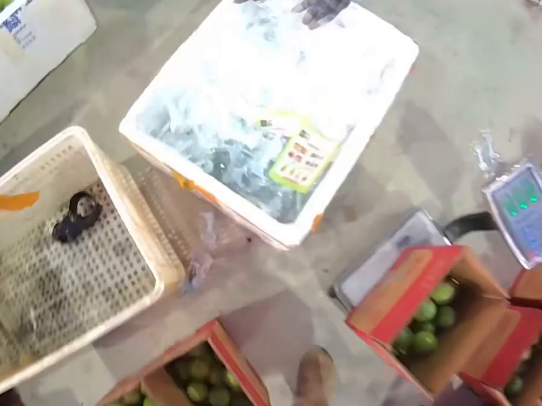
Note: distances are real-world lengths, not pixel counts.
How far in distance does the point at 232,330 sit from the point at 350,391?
379mm

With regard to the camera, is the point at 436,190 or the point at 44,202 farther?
the point at 436,190

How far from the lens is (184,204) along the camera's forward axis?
97.0cm

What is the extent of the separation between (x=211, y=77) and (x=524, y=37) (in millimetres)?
1277

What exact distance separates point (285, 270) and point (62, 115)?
0.822 meters

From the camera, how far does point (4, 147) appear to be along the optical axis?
974mm

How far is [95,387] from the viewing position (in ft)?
2.748

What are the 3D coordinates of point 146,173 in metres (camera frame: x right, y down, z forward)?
(-0.343, -0.086, 0.991)

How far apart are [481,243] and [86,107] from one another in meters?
1.285

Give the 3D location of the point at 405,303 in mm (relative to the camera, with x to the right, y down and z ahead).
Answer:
(263, 188, 666)

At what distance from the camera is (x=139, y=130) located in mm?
710

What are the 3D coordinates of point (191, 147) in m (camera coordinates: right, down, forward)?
(-0.170, -0.121, 0.784)

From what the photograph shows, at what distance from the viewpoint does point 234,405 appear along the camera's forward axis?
2.814ft

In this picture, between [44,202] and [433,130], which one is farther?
[433,130]

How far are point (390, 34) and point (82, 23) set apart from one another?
2.617 ft

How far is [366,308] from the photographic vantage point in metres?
0.785

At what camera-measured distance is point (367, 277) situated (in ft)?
2.993

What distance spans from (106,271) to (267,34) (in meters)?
0.743

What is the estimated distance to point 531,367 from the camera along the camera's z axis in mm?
765

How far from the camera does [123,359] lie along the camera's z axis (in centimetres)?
87.9
